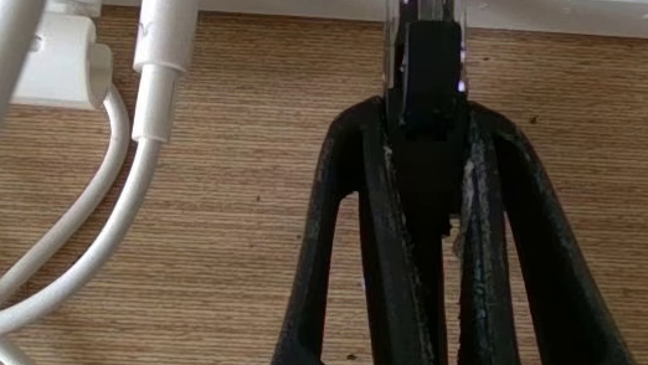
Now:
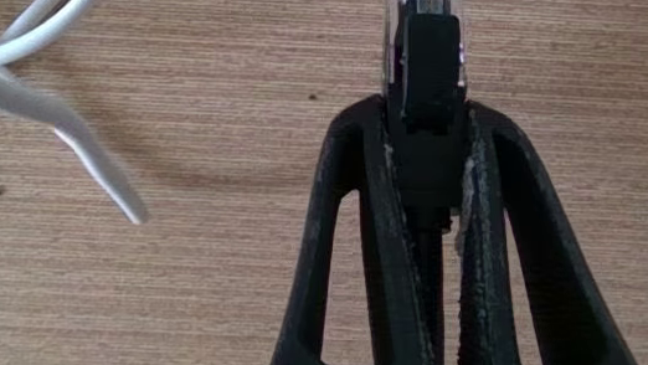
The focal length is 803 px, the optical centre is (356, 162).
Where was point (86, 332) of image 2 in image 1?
out of view
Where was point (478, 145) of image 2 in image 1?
on the gripper
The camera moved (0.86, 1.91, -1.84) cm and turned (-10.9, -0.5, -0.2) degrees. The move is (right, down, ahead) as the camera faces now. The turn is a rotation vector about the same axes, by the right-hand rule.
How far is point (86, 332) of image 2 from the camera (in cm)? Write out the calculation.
Match in image 1: out of view, so can't triangulate
Estimated depth ≈ 15.1 cm
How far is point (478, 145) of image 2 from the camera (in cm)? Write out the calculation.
Match in image 1: it moves with the camera, so can't triangulate
Estimated depth ≈ 11.3 cm
